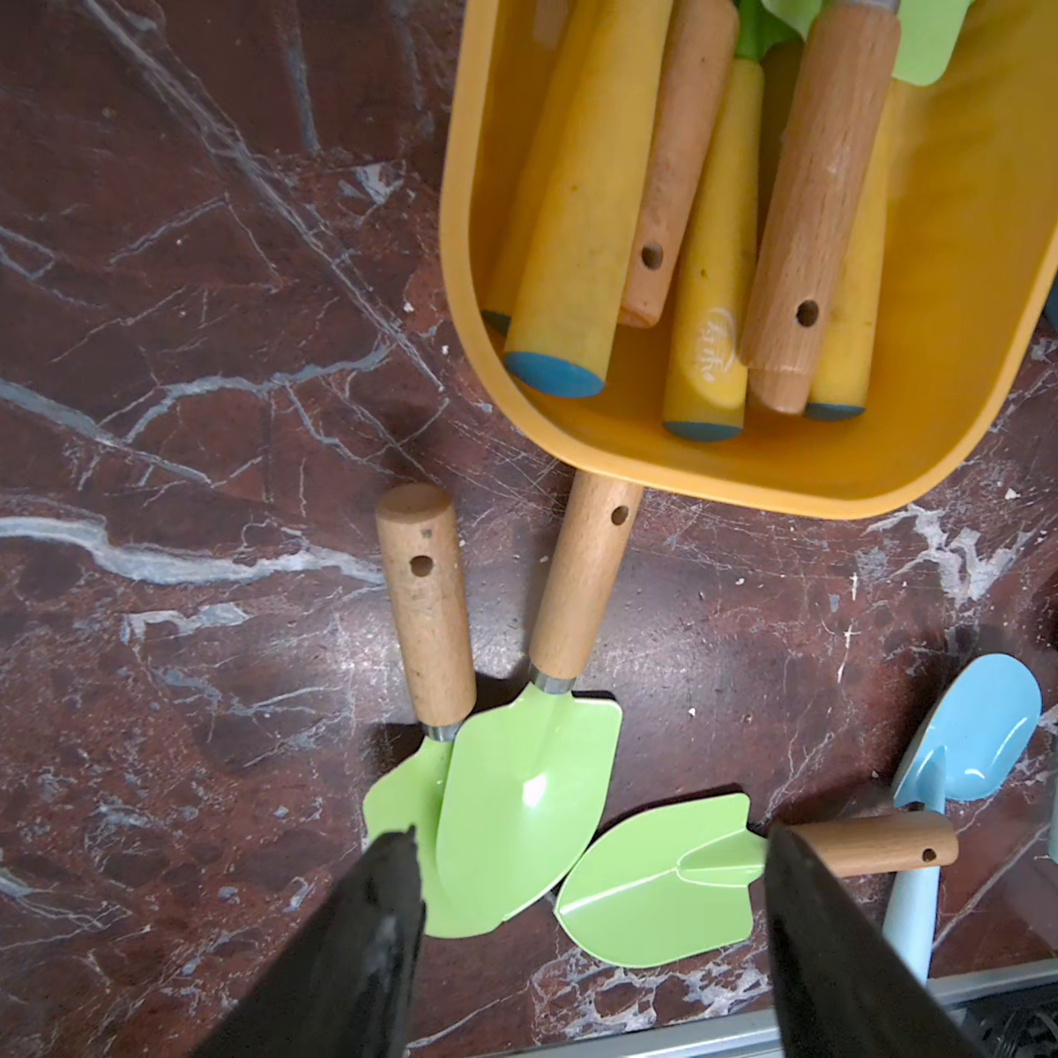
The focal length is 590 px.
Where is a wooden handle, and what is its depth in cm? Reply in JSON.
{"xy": [418, 516], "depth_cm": 16.8}
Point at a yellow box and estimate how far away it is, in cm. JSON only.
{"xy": [1006, 130], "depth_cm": 18.0}
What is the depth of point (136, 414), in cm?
17.4
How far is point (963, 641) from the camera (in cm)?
29.4
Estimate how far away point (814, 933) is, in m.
0.072
